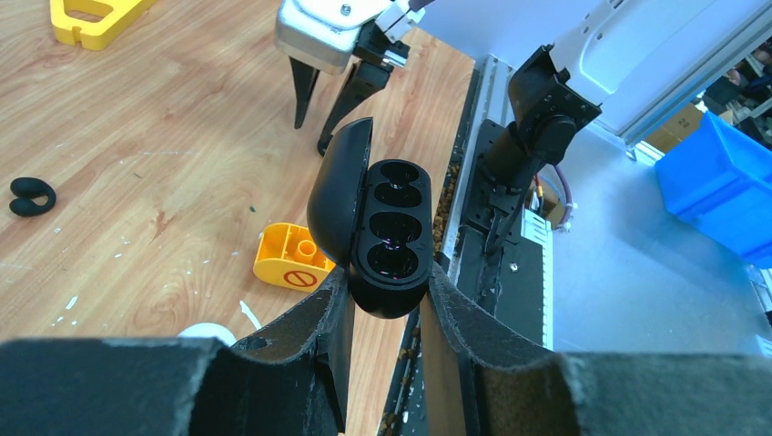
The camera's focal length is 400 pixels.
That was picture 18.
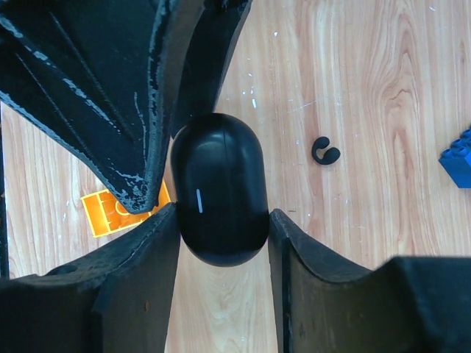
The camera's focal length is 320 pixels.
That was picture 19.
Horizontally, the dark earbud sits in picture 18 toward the left.
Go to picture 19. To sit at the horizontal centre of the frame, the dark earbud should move left.
